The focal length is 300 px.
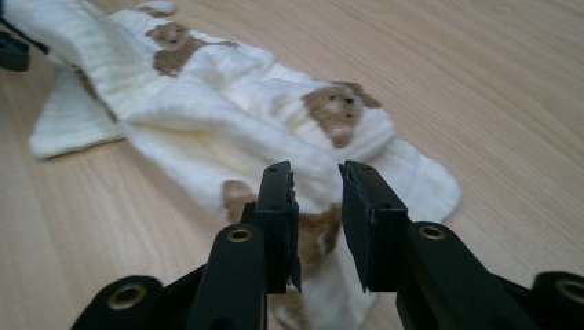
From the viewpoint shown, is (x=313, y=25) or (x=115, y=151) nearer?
(x=115, y=151)

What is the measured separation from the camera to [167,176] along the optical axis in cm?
17.1

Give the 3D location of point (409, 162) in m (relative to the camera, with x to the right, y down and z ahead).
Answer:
(0.064, -0.001, 0.162)

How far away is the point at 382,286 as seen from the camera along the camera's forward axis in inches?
2.89

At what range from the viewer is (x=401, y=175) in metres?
0.158

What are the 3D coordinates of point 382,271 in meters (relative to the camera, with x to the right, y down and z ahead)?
(0.022, 0.026, 0.073)

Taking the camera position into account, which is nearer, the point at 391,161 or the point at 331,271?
the point at 331,271

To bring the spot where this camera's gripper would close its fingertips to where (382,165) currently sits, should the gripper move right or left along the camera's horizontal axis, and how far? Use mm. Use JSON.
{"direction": "right", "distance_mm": 40}

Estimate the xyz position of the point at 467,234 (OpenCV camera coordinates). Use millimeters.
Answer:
(86, 34, 146)

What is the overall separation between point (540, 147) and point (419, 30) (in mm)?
114

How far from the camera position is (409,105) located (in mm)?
187

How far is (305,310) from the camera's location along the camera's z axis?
108 mm

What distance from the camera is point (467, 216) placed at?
15.0cm

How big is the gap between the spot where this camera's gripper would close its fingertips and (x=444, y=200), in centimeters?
7.7

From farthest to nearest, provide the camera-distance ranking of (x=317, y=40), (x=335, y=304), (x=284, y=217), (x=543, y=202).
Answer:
(x=317, y=40) > (x=543, y=202) > (x=335, y=304) > (x=284, y=217)

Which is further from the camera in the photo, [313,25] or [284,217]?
[313,25]

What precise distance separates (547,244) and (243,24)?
0.784 ft

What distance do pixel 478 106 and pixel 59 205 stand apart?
25.3cm

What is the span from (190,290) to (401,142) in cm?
14.0

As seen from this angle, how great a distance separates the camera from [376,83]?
198 mm

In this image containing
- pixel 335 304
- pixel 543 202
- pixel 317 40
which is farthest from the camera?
pixel 317 40

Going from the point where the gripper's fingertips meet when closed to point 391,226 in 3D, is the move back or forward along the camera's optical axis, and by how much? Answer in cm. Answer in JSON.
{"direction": "back", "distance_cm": 4.2}

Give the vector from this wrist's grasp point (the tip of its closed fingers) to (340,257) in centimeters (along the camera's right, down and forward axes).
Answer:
(1.1, 3.1, 1.0)

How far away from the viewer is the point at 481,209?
15.2cm

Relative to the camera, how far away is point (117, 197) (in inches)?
6.56

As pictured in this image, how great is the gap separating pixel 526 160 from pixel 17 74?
34.6cm
